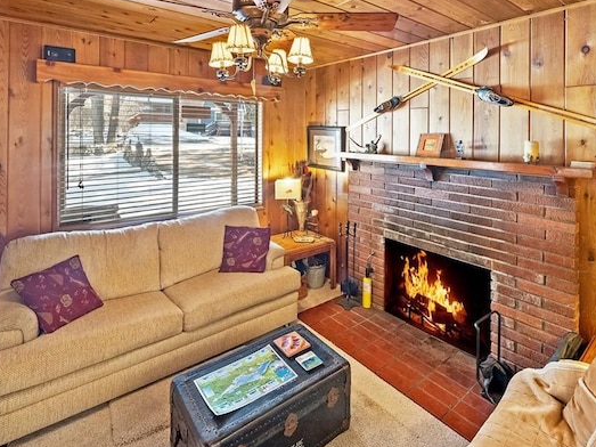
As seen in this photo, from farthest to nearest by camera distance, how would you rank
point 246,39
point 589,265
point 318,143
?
point 318,143 → point 589,265 → point 246,39

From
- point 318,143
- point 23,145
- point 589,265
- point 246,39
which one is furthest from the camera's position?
point 318,143

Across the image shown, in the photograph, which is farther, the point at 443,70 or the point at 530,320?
the point at 443,70

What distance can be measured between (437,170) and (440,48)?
0.96 m

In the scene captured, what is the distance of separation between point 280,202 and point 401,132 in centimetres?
164

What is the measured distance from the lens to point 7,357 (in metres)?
2.05

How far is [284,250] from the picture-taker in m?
3.52

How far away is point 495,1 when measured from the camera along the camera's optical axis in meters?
2.28

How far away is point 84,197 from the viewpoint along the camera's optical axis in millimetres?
3229

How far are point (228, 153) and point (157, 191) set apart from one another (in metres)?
0.85

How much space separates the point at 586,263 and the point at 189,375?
2470 millimetres

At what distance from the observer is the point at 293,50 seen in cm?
203

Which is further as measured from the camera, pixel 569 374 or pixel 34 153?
pixel 34 153

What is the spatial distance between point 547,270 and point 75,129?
3.63m

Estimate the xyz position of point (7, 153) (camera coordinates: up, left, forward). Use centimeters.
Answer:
(51, 211, 282)

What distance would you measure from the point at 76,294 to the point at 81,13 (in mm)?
1871

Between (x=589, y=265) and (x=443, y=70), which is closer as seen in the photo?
(x=589, y=265)

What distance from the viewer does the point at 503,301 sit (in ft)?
8.95

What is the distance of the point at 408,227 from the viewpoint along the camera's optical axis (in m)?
3.42

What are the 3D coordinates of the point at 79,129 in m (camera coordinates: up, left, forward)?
(0.76, 1.77, 3.13)

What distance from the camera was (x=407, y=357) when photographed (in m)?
2.97

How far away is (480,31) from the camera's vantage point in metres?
2.80

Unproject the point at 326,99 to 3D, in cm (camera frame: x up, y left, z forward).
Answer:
(136, -31, 423)
